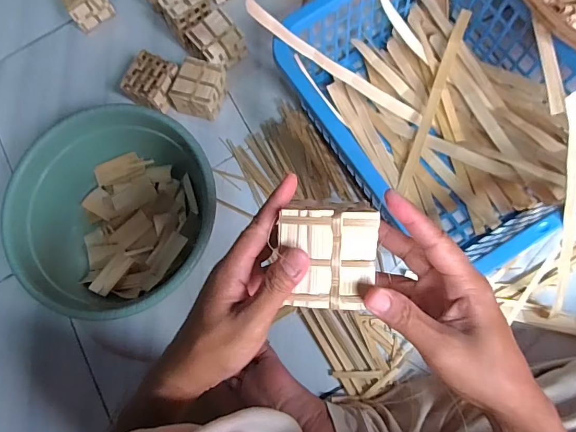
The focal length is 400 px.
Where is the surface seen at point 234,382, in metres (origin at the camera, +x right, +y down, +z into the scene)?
(-0.079, 0.246, 0.570)

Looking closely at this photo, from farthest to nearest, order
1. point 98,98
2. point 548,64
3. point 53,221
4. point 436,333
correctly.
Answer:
point 98,98 → point 53,221 → point 548,64 → point 436,333

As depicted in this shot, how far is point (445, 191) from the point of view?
2.049 ft

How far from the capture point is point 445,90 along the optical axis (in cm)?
63.6

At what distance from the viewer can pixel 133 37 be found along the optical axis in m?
0.736

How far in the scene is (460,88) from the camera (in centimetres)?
63.1

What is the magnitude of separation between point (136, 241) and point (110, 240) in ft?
0.150

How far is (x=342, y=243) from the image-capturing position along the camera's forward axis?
0.938ft

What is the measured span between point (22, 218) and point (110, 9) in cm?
40.5

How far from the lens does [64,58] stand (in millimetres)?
740

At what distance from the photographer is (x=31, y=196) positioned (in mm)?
581

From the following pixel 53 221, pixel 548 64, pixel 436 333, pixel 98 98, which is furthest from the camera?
pixel 98 98

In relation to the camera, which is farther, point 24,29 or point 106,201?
point 24,29

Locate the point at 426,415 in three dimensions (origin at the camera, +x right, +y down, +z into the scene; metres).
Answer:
(0.176, 0.255, 0.504)

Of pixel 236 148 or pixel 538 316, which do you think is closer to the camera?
pixel 538 316

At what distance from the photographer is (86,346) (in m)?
0.597

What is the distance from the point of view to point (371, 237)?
28.5cm

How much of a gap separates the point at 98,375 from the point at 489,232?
62.2 centimetres

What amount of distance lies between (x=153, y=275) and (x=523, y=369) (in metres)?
0.471

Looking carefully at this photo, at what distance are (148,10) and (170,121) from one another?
1.007 ft

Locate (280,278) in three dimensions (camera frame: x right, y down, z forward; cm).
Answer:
(-0.6, 4.5, 27.8)

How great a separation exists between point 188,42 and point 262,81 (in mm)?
140

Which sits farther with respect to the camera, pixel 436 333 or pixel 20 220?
pixel 20 220
